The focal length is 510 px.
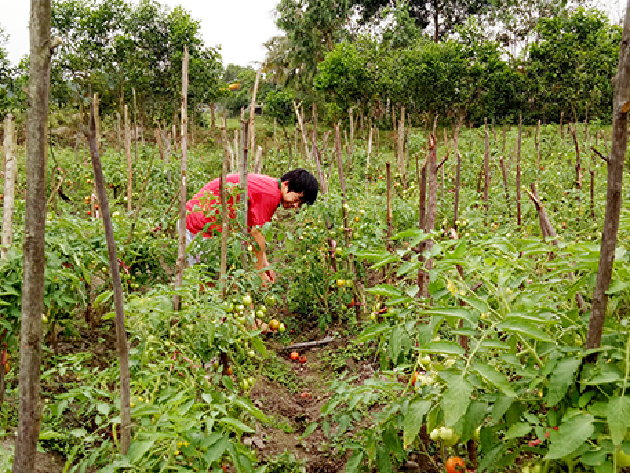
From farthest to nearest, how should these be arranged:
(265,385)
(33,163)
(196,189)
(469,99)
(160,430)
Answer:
1. (469,99)
2. (196,189)
3. (265,385)
4. (160,430)
5. (33,163)

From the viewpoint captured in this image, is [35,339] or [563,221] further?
[563,221]

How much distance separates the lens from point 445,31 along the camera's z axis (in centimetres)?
2446

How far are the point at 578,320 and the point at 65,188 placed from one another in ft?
23.0

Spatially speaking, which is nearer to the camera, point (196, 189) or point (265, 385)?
point (265, 385)

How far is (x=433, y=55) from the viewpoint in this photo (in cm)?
1576

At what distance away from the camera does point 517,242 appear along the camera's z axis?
1616 mm

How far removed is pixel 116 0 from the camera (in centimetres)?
1840

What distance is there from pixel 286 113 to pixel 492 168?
15019 mm

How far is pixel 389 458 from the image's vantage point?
1.60 metres

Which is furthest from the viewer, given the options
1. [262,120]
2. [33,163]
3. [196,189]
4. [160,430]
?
[262,120]

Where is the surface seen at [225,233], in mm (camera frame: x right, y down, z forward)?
(-439, -11, 2563)

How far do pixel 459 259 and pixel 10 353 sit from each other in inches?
75.6

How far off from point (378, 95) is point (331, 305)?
14082mm

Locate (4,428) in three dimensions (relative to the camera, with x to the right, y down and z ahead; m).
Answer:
(-1.28, 0.80, 2.17)

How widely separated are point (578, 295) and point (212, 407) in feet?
3.18

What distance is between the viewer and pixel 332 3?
22481 mm

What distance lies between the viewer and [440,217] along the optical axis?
434 cm

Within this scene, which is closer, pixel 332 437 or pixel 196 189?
pixel 332 437

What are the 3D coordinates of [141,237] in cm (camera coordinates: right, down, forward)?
(-107, 1, 325)

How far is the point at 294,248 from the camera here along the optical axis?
12.3 ft

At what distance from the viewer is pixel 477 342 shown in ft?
3.58

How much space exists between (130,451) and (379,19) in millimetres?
25846
